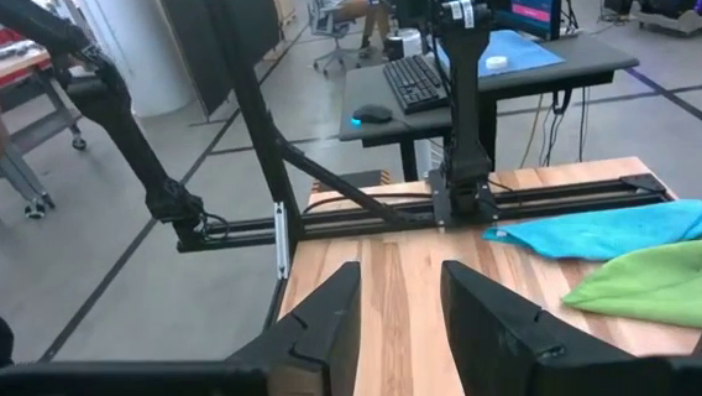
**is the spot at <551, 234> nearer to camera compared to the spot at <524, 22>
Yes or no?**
Yes.

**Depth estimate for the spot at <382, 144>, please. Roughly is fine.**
Approximately 1.1 meters.

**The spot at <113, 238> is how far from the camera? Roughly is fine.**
Approximately 2.8 meters.

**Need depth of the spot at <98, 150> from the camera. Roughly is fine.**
Approximately 4.3 meters.

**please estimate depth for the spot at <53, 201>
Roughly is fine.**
Approximately 3.5 meters.

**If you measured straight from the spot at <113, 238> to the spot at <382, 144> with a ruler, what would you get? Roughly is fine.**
Approximately 2.5 meters.

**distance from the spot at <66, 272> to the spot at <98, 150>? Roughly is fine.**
Approximately 2.2 meters.

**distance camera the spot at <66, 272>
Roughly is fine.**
Approximately 2.6 meters.

